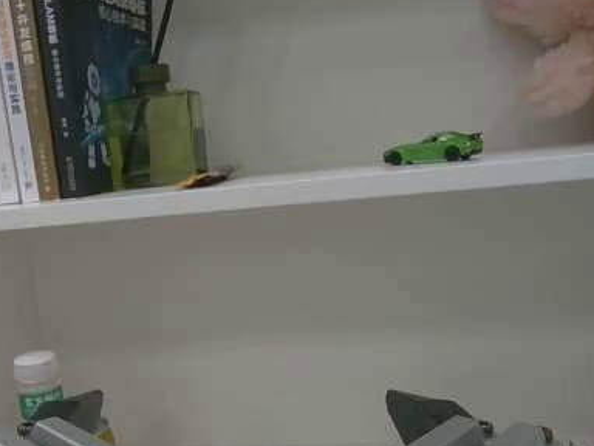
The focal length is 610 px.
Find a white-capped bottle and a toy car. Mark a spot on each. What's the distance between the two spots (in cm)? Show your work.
White-capped bottle: pixel (37, 387), depth ≈ 55.5 cm
Toy car: pixel (433, 147), depth ≈ 50.5 cm
Gap across the image ≈ 40.3 cm
Depth gap = 55.5 - 50.5 = 5.0 cm
Distance = √(gap across the image² + depth gap²) = √(40.3² + 5.0²) = 40.6 cm
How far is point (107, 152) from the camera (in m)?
0.59
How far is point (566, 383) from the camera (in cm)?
69.3
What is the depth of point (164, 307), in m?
0.75
